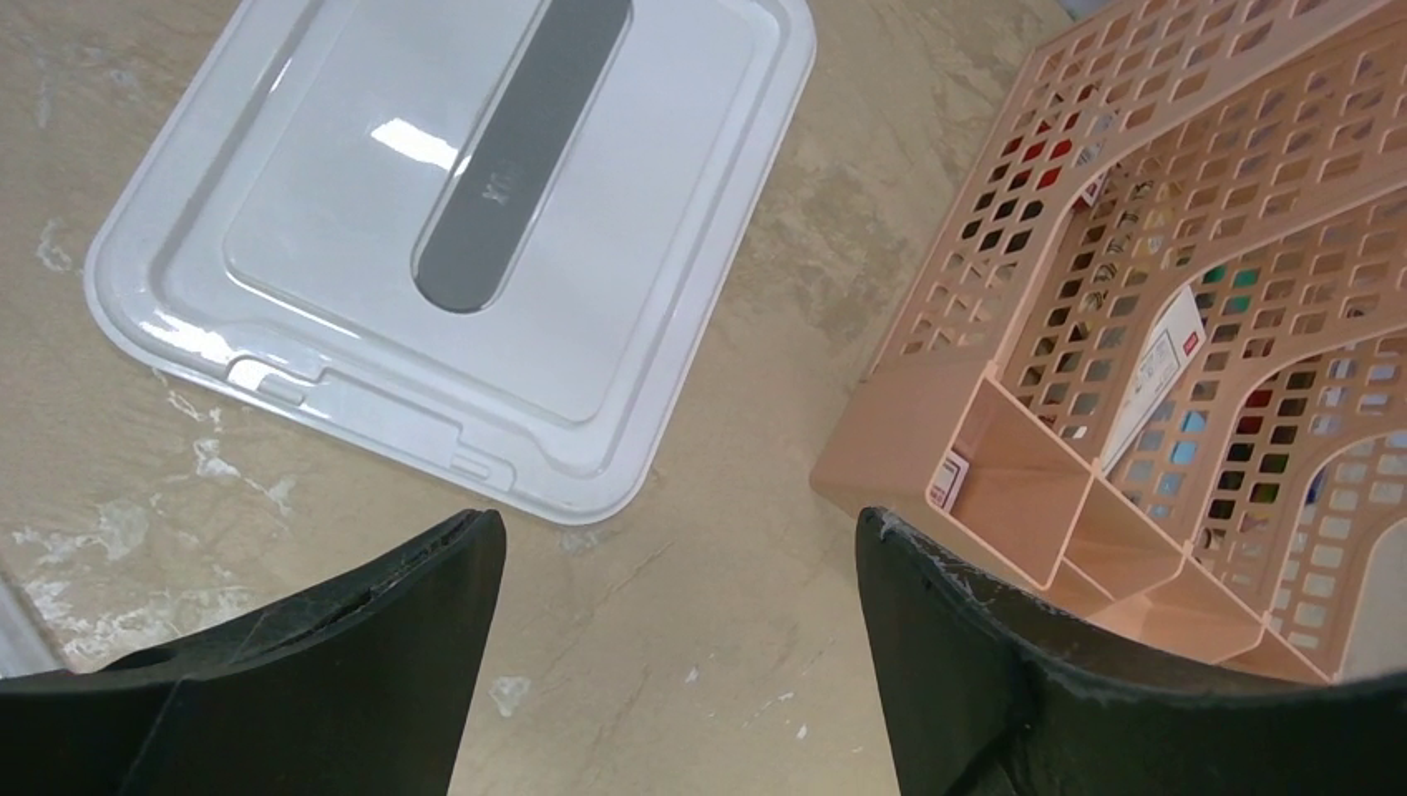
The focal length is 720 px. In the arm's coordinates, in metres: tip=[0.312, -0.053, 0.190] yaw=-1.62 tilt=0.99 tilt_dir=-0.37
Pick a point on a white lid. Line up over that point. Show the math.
White lid: at (296, 232)
Going straight down, the gripper lands at: (523, 495)
Error right in the picture ≈ -0.087 m
Error up in the picture ≈ 0.098 m
Picture right, in the arm's axes = (cos(yaw), sin(yaw)) = (cos(-1.62), sin(-1.62)) = (-0.049, -0.999)
Picture up, in the arm's axes = (-sin(yaw), cos(yaw)) = (0.999, -0.049)
Move = error right × picture right + error up × picture up = -0.087 × (-0.049, -0.999) + 0.098 × (0.999, -0.049) = (0.102, 0.082) m
Goal = tip + move = (0.312, -0.053) + (0.102, 0.082) = (0.414, 0.029) m
Distance to move = √(0.102² + 0.082²) = 0.131 m
Already lined up (within 0.02 m)? 0.131 ≥ 0.02, so no
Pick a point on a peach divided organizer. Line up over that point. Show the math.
Peach divided organizer: at (1188, 169)
Going straight down, the gripper lands at: (523, 495)
Error right in the picture ≈ 0.346 m
Error up in the picture ≈ 0.178 m
Picture right, in the arm's axes = (cos(yaw), sin(yaw)) = (cos(-1.62), sin(-1.62)) = (-0.049, -0.999)
Picture up, in the arm's axes = (-sin(yaw), cos(yaw)) = (0.999, -0.049)
Move = error right × picture right + error up × picture up = 0.346 × (-0.049, -0.999) + 0.178 × (0.999, -0.049) = (0.161, -0.354) m
Goal = tip + move = (0.312, -0.053) + (0.161, -0.354) = (0.473, -0.407) m
Distance to move = √(0.161² + (-0.354)²) = 0.389 m
Already lined up (within 0.02 m)? 0.389 ≥ 0.02, so no
